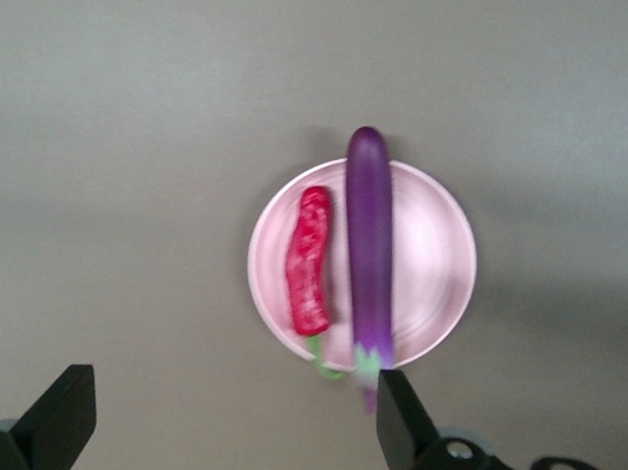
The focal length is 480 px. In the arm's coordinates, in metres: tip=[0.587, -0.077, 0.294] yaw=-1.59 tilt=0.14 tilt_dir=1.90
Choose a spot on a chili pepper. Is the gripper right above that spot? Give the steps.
Chili pepper: at (310, 232)
Where the gripper would land: (294, 246)
Error right in the picture: about 0.015 m
Error up in the picture: about 0.013 m
Picture right, in the arm's axes = (cos(yaw), sin(yaw)) = (cos(-1.59), sin(-1.59)) = (-0.019, -1.000)
Picture up, in the arm's axes = (-sin(yaw), cos(yaw)) = (1.000, -0.019)
Move = error right * picture right + error up * picture up = 0.015 * (-0.019, -1.000) + 0.013 * (1.000, -0.019) = (0.013, -0.015) m
Target = tip + move = (0.587, -0.077) + (0.013, -0.015) = (0.600, -0.092) m
Length of the move = sqrt(0.013^2 + (-0.015)^2) = 0.01985 m
Lined up (within 0.02 m)? 0.01985 < 0.02, so yes
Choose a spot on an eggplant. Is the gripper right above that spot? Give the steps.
Eggplant: at (369, 182)
Where the gripper would land: (294, 246)
Error right in the picture: about 0.061 m
Error up in the picture: about 0.058 m
Picture right, in the arm's axes = (cos(yaw), sin(yaw)) = (cos(-1.59), sin(-1.59)) = (-0.019, -1.000)
Picture up, in the arm's axes = (-sin(yaw), cos(yaw)) = (1.000, -0.019)
Move = error right * picture right + error up * picture up = 0.061 * (-0.019, -1.000) + 0.058 * (1.000, -0.019) = (0.057, -0.062) m
Target = tip + move = (0.587, -0.077) + (0.057, -0.062) = (0.644, -0.139) m
Length of the move = sqrt(0.057^2 + (-0.062)^2) = 0.084 m
Lined up (within 0.02 m)? 0.084 >= 0.02, so no
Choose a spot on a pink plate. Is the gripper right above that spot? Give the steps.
Pink plate: at (435, 244)
Where the gripper would land: (294, 246)
Error right in the picture: about 0.125 m
Error up in the picture: about -0.003 m
Picture right, in the arm's axes = (cos(yaw), sin(yaw)) = (cos(-1.59), sin(-1.59)) = (-0.019, -1.000)
Picture up, in the arm's axes = (-sin(yaw), cos(yaw)) = (1.000, -0.019)
Move = error right * picture right + error up * picture up = 0.125 * (-0.019, -1.000) + (-0.003) * (1.000, -0.019) = (-0.005, -0.125) m
Target = tip + move = (0.587, -0.077) + (-0.005, -0.125) = (0.582, -0.202) m
Length of the move = sqrt((-0.005)^2 + (-0.125)^2) = 0.125 m
Lined up (within 0.02 m)? 0.125 >= 0.02, so no
